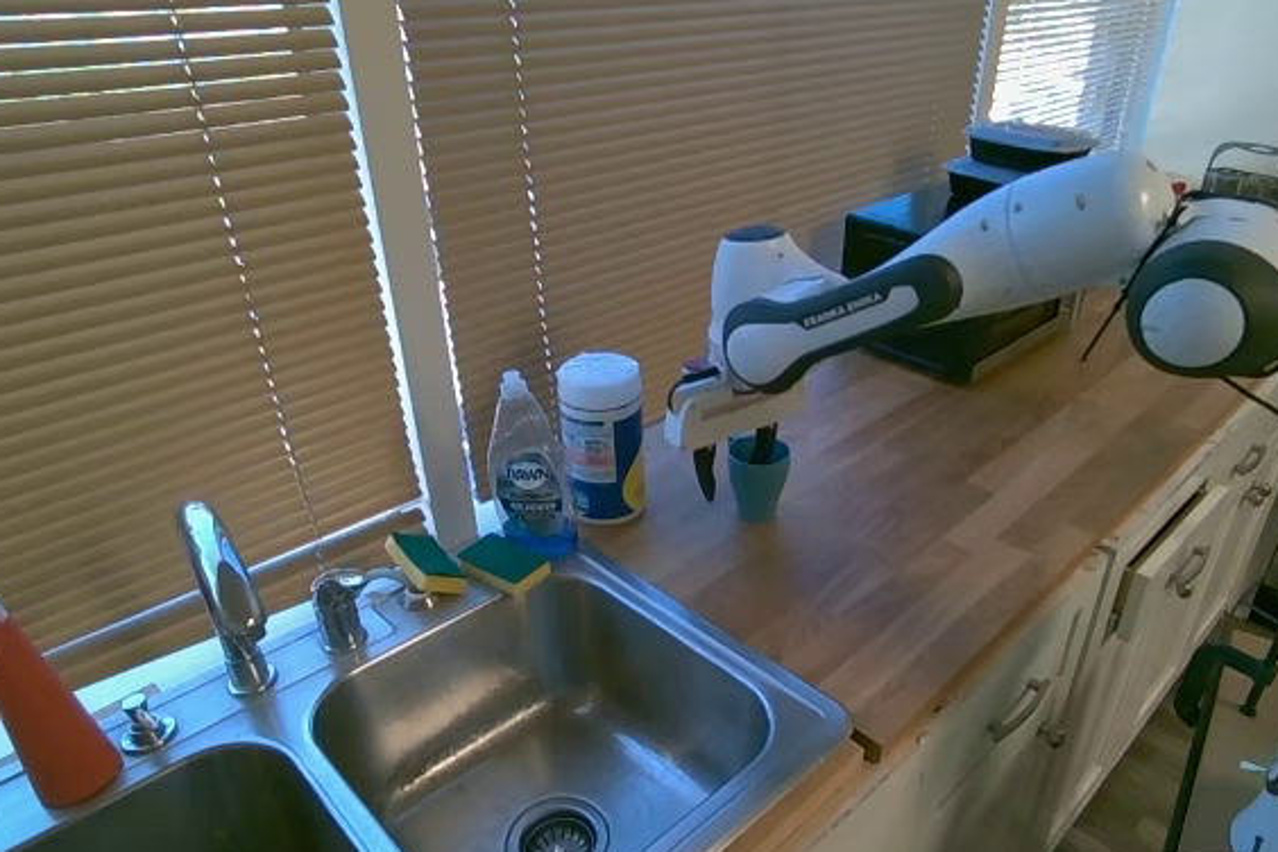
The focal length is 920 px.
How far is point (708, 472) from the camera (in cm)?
114.0
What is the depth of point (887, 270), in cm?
82.4
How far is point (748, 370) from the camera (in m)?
0.922
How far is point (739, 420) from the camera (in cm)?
111.4
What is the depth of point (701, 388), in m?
1.064
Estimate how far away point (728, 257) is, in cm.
99.2
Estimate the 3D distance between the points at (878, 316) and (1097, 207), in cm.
19.8
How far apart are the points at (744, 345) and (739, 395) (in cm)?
17.4
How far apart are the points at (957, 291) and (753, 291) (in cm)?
25.5
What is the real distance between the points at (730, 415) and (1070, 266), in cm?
44.2
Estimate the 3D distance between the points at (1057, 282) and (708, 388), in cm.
41.0
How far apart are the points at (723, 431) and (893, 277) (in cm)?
34.5
